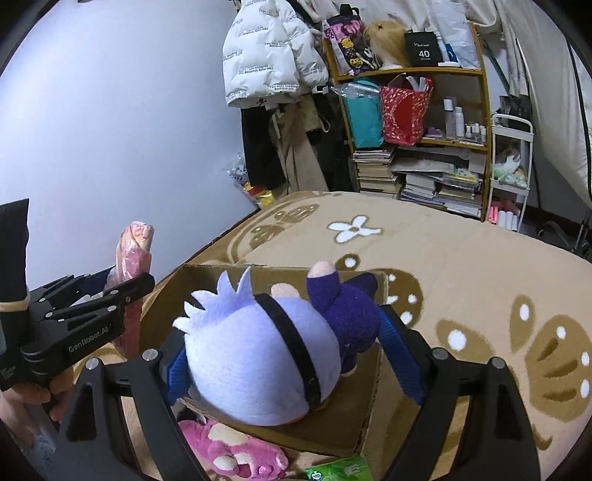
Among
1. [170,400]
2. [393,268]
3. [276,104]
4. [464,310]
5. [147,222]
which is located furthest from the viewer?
[147,222]

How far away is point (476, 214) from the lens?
809 mm

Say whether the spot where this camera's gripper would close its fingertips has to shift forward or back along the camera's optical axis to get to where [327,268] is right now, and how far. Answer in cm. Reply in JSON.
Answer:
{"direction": "back", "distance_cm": 2.6}

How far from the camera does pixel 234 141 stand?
1209 mm

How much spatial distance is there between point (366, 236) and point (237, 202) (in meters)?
1.102

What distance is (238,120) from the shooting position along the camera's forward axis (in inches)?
46.46

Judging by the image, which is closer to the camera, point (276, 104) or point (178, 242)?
point (276, 104)

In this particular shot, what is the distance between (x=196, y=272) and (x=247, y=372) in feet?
0.751

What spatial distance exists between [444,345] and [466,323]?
44mm

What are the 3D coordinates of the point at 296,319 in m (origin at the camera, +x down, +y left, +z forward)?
(0.027, 0.000, 0.081)

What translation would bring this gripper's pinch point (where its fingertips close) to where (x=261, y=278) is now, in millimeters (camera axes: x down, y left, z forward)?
(-2, 37, 105)

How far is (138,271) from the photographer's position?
0.552ft

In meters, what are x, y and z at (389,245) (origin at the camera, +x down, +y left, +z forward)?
(0.000, -0.156, 0.359)

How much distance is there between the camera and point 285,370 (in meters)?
0.070

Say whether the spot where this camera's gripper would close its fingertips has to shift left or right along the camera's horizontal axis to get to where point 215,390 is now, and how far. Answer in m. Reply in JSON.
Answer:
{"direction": "left", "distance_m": 0.030}

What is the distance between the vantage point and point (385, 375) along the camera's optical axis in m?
0.203

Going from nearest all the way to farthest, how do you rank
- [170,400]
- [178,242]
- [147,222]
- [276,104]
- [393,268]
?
1. [170,400]
2. [393,268]
3. [276,104]
4. [147,222]
5. [178,242]

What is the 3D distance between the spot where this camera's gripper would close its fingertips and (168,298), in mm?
200

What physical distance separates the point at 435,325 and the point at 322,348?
224mm

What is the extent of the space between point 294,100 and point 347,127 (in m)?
0.292

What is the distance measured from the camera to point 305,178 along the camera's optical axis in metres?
1.193

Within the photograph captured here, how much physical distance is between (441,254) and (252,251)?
13.96 inches

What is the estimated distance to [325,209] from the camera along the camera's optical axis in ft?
1.703

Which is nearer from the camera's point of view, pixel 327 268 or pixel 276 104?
pixel 327 268

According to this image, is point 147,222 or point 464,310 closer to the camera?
point 464,310

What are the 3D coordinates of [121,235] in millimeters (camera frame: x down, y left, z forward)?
(-9, 171, 177)

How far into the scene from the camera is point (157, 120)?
87.5 centimetres
